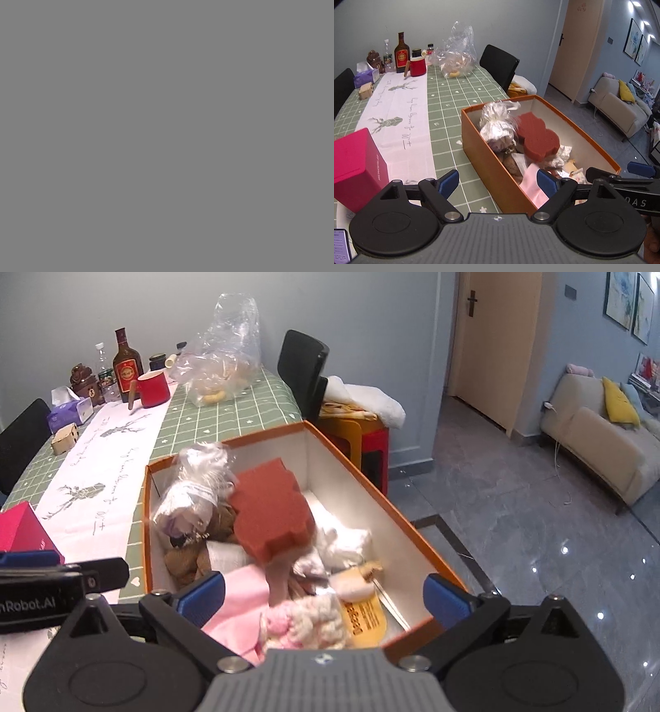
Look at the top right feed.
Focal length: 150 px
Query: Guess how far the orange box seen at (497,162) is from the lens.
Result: 21.8 centimetres, roughly.
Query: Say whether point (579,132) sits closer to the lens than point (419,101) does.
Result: Yes.
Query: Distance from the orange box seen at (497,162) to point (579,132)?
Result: 21.6 centimetres or so.
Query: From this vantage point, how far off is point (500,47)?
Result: The depth is 106.4 centimetres.
